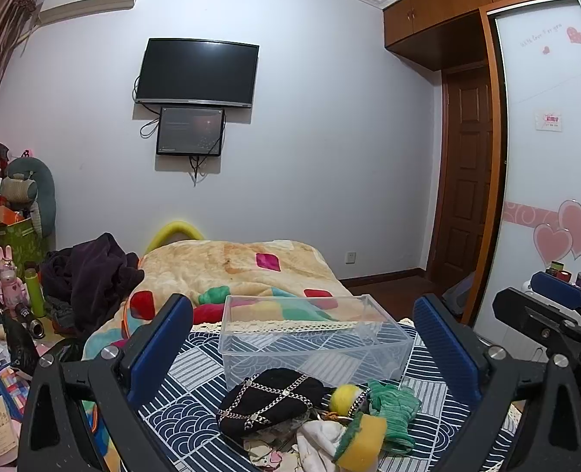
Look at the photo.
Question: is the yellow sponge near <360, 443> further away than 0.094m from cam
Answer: yes

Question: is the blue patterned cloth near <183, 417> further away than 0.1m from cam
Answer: yes

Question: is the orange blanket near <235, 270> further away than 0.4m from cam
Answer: yes

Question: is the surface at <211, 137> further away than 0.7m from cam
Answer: yes

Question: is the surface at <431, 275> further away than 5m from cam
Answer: no

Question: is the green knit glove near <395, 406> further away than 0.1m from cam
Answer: yes

